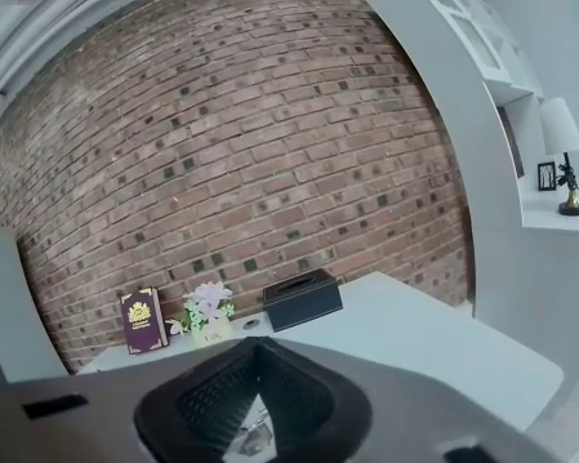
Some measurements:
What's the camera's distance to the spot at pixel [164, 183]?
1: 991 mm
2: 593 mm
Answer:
2
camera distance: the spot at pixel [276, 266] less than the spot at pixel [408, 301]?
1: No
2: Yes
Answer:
1
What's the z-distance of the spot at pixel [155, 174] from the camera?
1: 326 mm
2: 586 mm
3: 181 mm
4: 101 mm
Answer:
2
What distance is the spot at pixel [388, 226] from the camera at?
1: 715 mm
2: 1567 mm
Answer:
1
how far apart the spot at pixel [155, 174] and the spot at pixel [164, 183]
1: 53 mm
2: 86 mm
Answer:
1
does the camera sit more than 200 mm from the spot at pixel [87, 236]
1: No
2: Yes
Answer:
2
